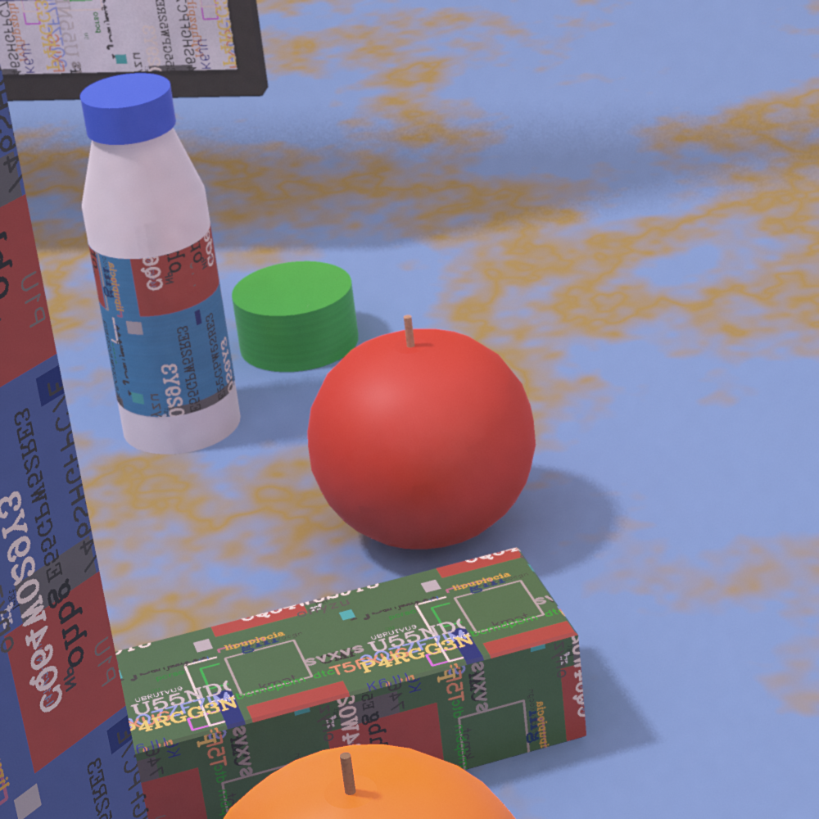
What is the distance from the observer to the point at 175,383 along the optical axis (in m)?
0.832

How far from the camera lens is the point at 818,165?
1.002 meters

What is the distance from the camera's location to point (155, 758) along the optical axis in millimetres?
640

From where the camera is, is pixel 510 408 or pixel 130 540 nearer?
pixel 510 408

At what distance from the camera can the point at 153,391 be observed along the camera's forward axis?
83.4 centimetres

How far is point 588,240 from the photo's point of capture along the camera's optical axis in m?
0.961

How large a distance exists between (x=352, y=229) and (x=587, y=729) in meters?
0.356

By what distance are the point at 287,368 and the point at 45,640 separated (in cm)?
43.9

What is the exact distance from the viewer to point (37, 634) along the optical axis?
453mm

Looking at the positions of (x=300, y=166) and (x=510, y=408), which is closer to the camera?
(x=510, y=408)

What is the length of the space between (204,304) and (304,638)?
0.609 feet

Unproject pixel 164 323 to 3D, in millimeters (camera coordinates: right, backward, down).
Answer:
(-83, -821, -29)

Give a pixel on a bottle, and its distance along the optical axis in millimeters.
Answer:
(156,270), 811 millimeters

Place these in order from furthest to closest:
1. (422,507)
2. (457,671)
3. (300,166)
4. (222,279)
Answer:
(300,166) > (222,279) > (422,507) > (457,671)

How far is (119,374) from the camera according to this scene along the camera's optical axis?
0.839m

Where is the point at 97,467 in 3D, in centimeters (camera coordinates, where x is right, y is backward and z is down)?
(-10.9, -84.3, 2.0)

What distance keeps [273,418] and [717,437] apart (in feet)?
0.519

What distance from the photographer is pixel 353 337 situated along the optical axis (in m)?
0.899
